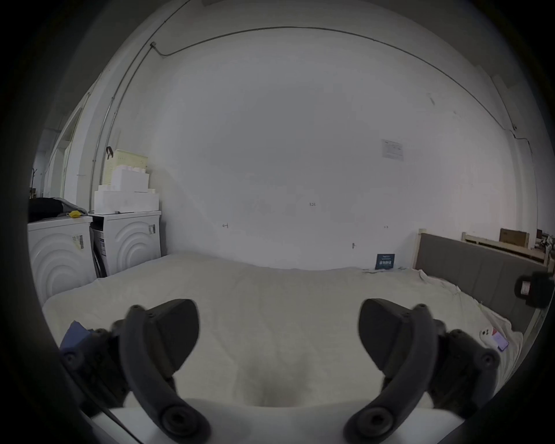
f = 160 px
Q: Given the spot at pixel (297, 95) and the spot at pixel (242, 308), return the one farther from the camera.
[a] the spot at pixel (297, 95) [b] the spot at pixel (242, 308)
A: a
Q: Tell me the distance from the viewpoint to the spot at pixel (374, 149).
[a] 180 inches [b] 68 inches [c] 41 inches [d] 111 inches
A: c
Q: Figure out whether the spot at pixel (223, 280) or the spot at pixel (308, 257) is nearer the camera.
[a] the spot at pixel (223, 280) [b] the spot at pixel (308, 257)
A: a
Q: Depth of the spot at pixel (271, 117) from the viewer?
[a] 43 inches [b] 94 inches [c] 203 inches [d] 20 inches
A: a
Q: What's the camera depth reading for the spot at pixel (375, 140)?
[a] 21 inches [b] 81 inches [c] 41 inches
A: c
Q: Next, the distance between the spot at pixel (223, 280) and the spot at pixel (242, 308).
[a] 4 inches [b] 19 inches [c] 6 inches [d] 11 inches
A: d
